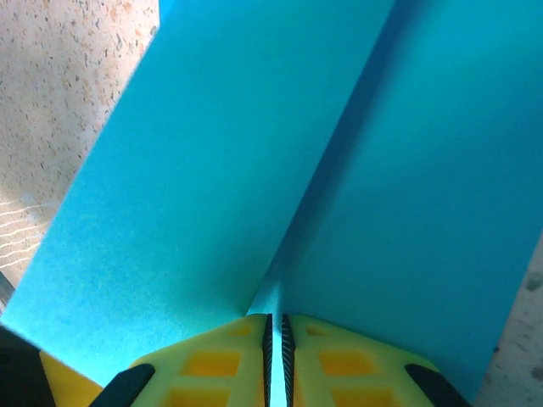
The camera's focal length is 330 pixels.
- I'm trying to tell which is farther from the camera, the point at <502, 350> or the point at <219, 291>. Tell me briefly.
- The point at <219, 291>.
- How far are the point at <176, 129> and the point at <190, 260> from each other in cm? Tell me briefly.
- About 3.1 centimetres apart.
- Give the depth of the point at <190, 260> relative to the camera. (Unit: cm) Tell me briefly.
- Depth: 8.1 centimetres.
- What's the distance from my viewpoint to the point at <312, 152> in cm? Tell me briefly.
- 7.2 centimetres.
- Quick one: depth of the point at <176, 129> in cm? Tell me briefly.
- I'd estimate 7.4 centimetres.
- How much distance separates the camera from the point at <199, 145> in cm? Tell me briefly.
- Estimated at 7.4 centimetres.
- Report the depth value at the point at <35, 365>. (Unit: cm) Tell me briefly.
- Roughly 13.3 centimetres from the viewpoint.
- Now find how far the point at <35, 365> is from the point at <199, 145>. (Unit: cm) Tell me briefly.
- Somewhere around 12.6 centimetres.
